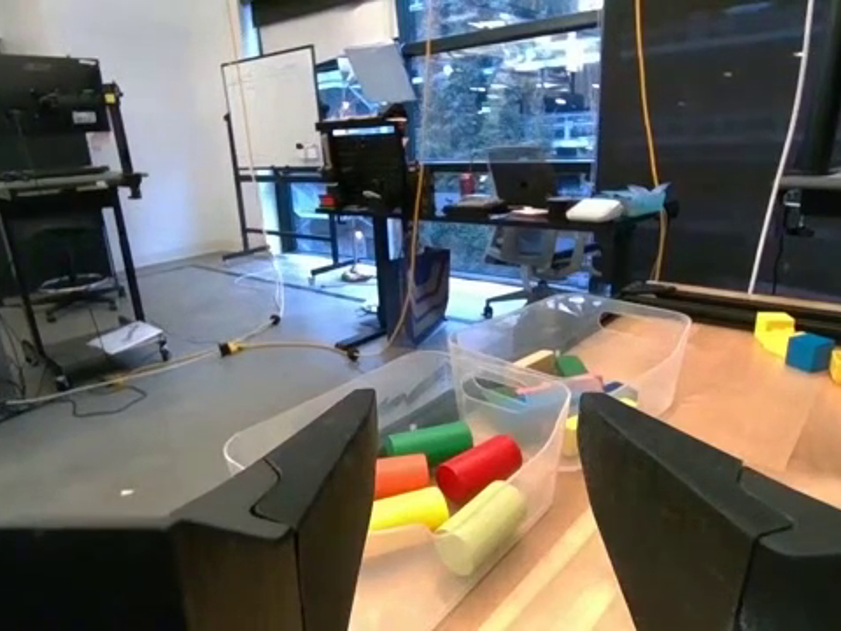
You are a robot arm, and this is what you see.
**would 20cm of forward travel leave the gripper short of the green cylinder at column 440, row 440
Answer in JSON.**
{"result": true}

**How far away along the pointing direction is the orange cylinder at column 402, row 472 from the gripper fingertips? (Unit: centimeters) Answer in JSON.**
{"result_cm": 22.5}

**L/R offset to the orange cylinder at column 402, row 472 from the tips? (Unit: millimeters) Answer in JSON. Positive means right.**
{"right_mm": -18}

